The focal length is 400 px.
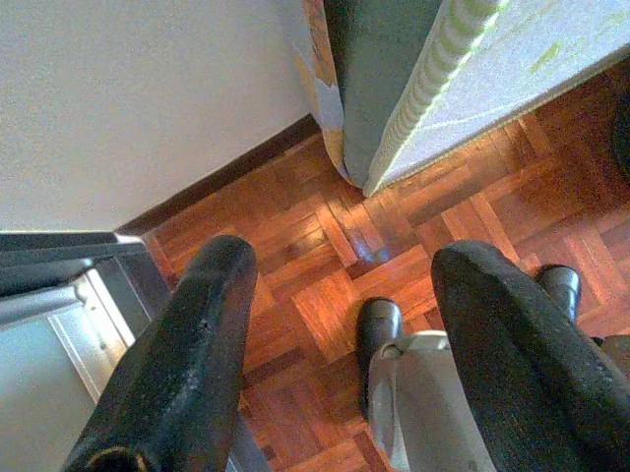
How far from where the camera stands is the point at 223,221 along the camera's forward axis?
2.269ft

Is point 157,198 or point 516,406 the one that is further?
point 157,198

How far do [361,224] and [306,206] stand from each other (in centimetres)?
9.8

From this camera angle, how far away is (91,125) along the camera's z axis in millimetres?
330

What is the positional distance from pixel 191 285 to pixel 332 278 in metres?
0.607

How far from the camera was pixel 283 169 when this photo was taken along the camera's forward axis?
26.64 inches

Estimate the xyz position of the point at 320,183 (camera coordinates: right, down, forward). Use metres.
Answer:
(0.012, -0.089, 0.672)

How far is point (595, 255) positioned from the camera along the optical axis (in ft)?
2.105

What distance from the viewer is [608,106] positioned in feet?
2.066

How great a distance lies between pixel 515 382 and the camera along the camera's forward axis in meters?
0.067

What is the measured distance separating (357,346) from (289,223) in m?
0.235

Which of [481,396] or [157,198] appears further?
[157,198]

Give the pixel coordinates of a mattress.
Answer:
(433, 88)

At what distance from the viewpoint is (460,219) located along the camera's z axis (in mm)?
659

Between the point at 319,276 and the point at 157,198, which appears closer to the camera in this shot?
the point at 157,198

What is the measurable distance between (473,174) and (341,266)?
0.270 metres

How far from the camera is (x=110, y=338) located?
654mm

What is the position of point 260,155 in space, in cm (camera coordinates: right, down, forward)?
(-8.7, -13.2, 65.1)
